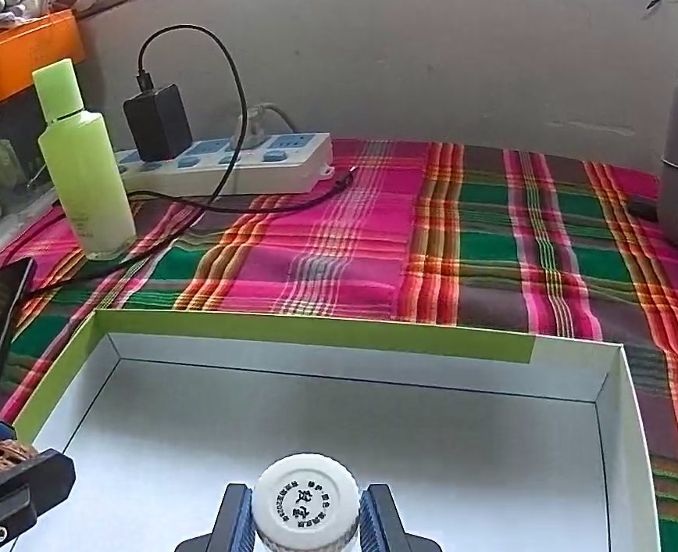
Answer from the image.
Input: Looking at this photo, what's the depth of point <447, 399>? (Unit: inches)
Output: Estimated at 7.6 inches.
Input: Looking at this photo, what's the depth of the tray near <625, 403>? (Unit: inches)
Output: Estimated at 5.9 inches.
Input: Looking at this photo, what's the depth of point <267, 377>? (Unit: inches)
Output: Estimated at 8.4 inches.
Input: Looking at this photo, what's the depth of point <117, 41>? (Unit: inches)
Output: Estimated at 20.7 inches.
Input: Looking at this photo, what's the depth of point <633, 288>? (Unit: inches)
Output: Estimated at 9.9 inches.
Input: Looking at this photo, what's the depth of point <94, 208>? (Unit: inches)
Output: Estimated at 12.2 inches.
